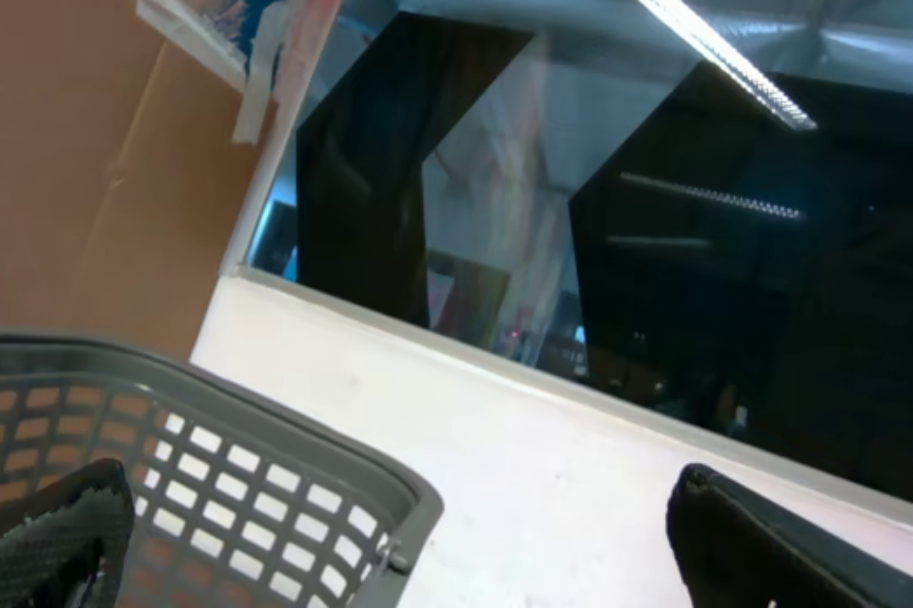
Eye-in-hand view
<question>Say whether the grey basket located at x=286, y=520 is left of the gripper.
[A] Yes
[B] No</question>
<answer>[A]</answer>
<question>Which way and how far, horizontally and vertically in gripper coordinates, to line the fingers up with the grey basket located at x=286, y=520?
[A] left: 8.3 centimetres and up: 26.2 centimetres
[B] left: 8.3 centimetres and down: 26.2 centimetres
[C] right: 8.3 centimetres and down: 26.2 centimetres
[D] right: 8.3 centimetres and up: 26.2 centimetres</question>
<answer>[B]</answer>
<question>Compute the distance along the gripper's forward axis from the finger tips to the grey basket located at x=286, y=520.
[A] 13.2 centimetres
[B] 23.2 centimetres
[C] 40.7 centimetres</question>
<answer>[B]</answer>
